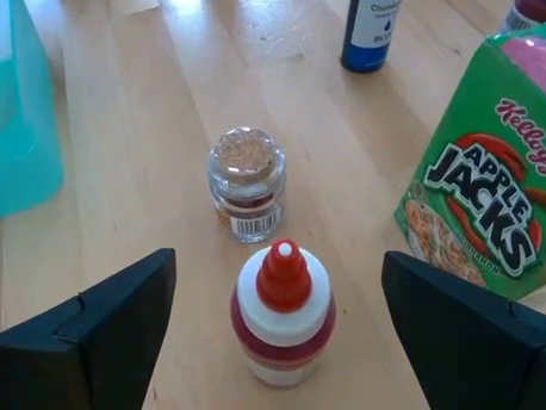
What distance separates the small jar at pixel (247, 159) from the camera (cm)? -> 18.2 cm from the camera.
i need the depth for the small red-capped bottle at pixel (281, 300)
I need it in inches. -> Roughly 4.0 in from the viewpoint.
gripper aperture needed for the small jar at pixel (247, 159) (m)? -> Probably around 0.037 m.
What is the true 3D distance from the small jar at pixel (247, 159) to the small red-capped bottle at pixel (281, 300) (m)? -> About 0.092 m, straight-line.
